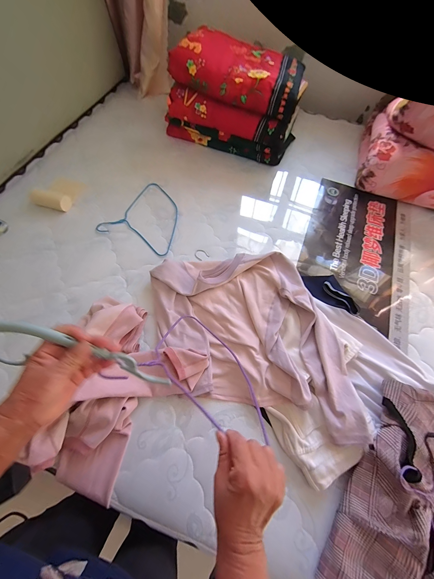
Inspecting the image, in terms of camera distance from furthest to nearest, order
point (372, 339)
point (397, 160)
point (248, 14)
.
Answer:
point (248, 14) > point (397, 160) > point (372, 339)

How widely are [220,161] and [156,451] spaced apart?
1085mm

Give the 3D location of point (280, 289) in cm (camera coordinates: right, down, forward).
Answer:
(18.7, 0.1, 69.5)

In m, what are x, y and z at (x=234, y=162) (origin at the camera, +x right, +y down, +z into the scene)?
(0.080, -0.567, 1.055)

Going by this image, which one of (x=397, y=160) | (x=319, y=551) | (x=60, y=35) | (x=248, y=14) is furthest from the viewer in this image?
(x=248, y=14)

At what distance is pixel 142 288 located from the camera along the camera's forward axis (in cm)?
75.7

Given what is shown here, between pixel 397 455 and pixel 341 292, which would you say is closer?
pixel 397 455

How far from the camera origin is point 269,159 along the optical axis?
3.335 feet

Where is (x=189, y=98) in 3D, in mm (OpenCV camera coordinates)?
(-109, -766, 952)

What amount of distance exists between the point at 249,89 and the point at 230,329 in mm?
884

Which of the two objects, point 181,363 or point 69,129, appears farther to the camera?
point 69,129

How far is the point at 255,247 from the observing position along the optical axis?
2.805 feet

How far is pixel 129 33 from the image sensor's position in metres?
1.153

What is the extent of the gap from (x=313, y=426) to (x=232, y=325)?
12.44 inches

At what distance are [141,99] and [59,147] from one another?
51.6 centimetres

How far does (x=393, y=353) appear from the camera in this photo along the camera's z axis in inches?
27.21

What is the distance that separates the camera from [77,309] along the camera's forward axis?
0.726 meters

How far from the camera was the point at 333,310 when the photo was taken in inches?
28.67

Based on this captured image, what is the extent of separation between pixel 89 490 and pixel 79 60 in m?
1.648

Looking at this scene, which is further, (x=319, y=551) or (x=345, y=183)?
(x=345, y=183)

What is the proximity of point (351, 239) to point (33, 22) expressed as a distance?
57.55 inches

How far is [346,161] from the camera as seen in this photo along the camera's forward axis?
1088 mm

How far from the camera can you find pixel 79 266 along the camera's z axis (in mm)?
777
